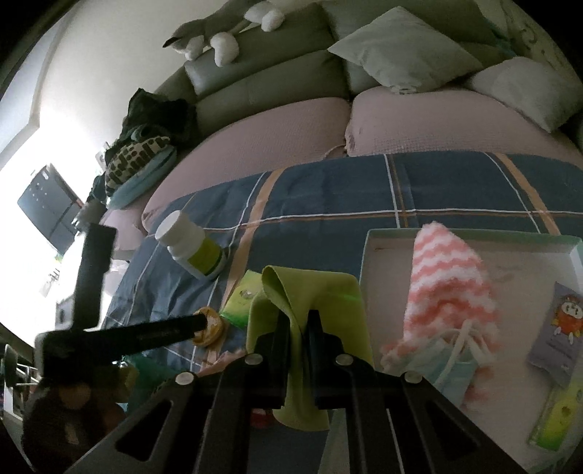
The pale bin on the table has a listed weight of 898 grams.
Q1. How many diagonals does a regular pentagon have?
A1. A regular pentagon has five diagonals.

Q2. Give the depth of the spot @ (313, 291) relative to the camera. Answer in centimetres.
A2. about 12.0 cm

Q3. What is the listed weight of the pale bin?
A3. 898 grams

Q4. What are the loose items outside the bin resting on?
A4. They are on a table covered with a dark blue cloth that has tan and white stripes.

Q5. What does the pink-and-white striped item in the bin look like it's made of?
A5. It looks like it is made of soft, fuzzy fabric.

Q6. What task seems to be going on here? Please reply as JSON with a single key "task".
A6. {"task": "sorting small items from a table into a bin"}

